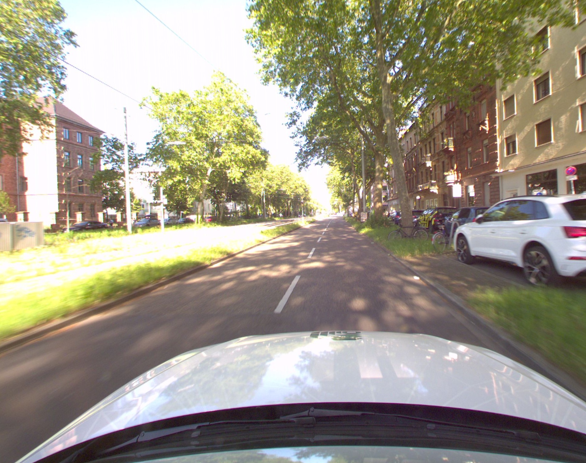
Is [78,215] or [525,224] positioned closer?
[525,224]

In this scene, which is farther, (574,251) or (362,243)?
(362,243)

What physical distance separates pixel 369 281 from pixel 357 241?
9.44 m

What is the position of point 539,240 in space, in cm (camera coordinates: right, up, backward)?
(419, -16, -479)

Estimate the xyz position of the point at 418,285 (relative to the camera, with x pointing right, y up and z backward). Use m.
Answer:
(2.66, -1.11, -6.31)

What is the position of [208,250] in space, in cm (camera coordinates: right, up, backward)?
(-285, -61, -1130)

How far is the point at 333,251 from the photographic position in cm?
1229

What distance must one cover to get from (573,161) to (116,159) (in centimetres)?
4375

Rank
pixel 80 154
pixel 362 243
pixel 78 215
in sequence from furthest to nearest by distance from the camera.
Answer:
pixel 80 154 > pixel 78 215 > pixel 362 243

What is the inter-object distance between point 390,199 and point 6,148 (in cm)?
6325

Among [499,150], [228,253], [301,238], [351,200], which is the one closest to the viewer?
[228,253]

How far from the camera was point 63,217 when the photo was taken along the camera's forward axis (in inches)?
1963

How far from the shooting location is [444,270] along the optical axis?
702 centimetres

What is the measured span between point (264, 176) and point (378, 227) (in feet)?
203

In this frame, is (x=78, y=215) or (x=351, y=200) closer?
(x=78, y=215)

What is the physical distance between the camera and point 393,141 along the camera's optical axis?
13.0 metres

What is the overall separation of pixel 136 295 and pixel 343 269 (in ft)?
15.5

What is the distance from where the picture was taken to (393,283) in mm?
6544

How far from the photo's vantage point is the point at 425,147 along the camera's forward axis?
140ft

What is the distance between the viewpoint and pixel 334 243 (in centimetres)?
1584

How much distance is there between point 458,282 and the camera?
584 centimetres

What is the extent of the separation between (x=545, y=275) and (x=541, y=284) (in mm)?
162

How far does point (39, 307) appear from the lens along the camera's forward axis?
491cm
